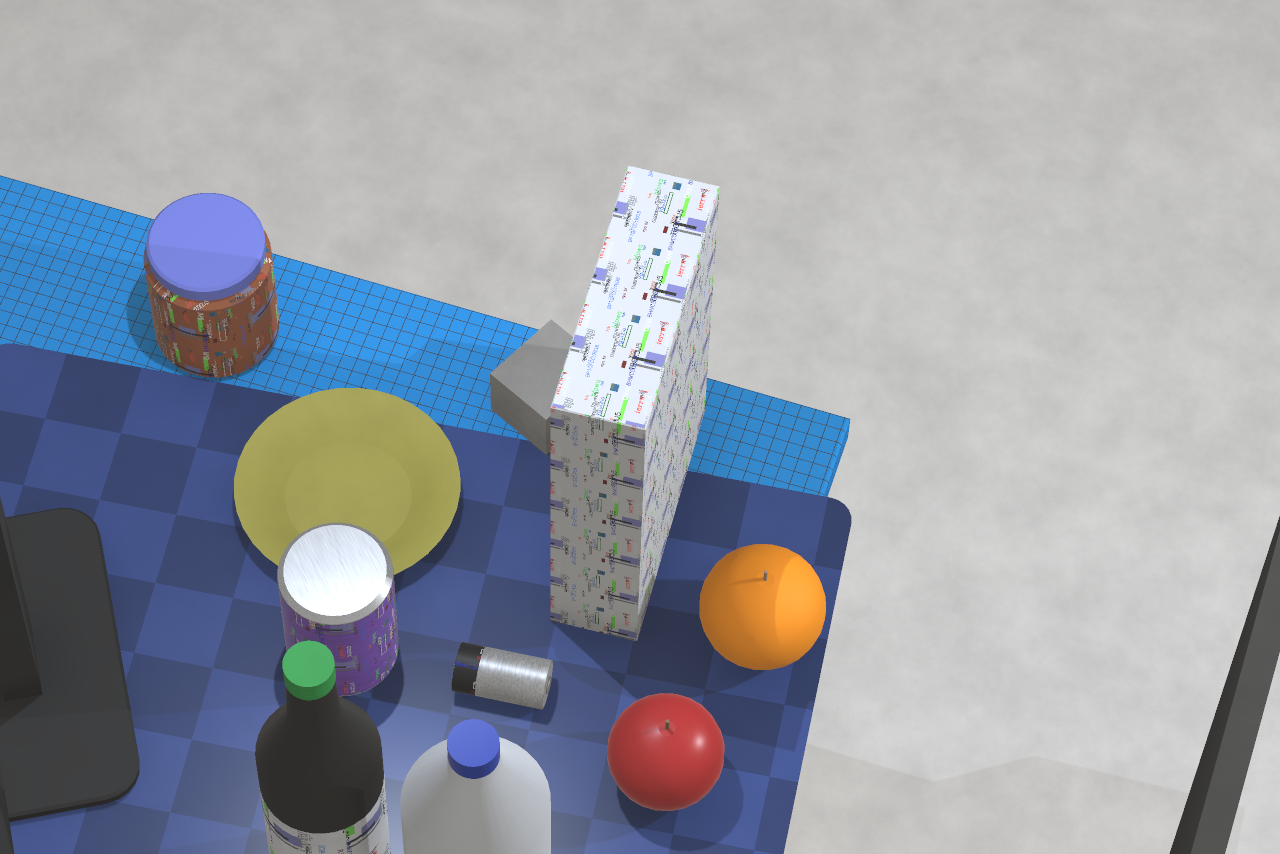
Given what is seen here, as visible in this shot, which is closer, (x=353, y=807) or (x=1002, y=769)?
(x=353, y=807)

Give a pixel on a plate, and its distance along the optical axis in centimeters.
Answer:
[348, 473], 268.5 centimeters

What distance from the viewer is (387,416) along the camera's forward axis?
2696 millimetres

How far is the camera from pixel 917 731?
137.17 inches

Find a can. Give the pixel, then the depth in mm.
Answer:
(341, 601), 2515 mm

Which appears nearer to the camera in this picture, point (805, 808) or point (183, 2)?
point (805, 808)

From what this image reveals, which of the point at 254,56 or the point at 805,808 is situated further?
the point at 254,56

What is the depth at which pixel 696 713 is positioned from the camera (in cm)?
253.2

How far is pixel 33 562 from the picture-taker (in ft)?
8.657

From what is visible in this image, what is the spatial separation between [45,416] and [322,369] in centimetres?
19.2

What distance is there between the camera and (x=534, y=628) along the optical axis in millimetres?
2632

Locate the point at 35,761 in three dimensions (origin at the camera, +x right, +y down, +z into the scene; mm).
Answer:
(-391, 217, 2565)

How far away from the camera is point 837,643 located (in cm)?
352.7

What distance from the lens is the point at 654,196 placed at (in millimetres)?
2474

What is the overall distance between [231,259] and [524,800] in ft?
1.724

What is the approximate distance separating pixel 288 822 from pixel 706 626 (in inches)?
13.43

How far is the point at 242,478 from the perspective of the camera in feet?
8.740

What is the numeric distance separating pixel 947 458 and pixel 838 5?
20.43 inches

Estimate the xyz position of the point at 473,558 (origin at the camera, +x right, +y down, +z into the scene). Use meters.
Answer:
(-0.112, 0.088, 2.658)
